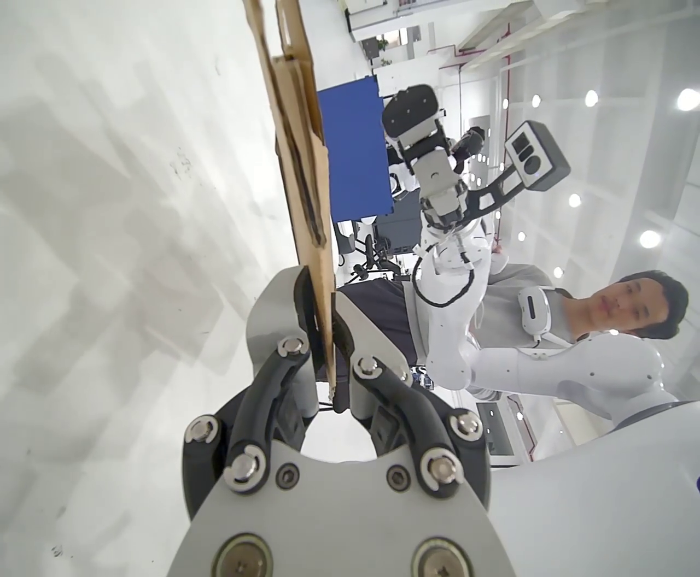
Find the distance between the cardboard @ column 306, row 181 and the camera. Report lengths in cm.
8.5

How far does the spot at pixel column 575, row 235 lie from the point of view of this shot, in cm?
509.0

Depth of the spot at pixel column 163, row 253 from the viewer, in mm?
182

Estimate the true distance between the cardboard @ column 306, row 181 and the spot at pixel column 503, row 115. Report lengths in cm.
828.5

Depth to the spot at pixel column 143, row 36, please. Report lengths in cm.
17.2

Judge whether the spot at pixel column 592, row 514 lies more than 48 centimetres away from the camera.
no

